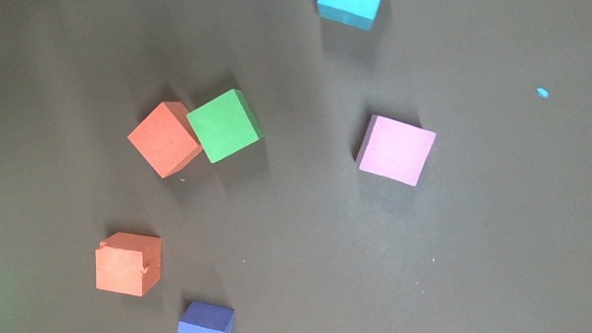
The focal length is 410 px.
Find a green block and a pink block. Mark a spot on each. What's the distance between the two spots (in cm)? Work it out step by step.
Green block: at (225, 124), depth ~ 43.4 cm
Pink block: at (396, 146), depth ~ 41.5 cm
Difference in the image plane ~ 18.0 cm
Depth difference = 43.4 - 41.5 = 1.9 cm
Distance = sqrt(difference in the image plane**2 + depth difference**2) = sqrt(18.0**2 + 1.9**2) = 18.1 cm
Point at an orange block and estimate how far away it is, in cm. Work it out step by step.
Pixel: (126, 258)
Opposite edges: (96, 259), (160, 268)
Span in pixels = sqrt((160 - 96)**2 + (268 - 259)**2) = 65 px
True span ~ 7.9 cm
Distance = focal length * true span / span in pixels = 410 * 7.9 / 65 = 49.8 cm
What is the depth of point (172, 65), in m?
0.485
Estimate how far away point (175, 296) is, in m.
0.556
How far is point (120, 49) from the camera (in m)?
0.489
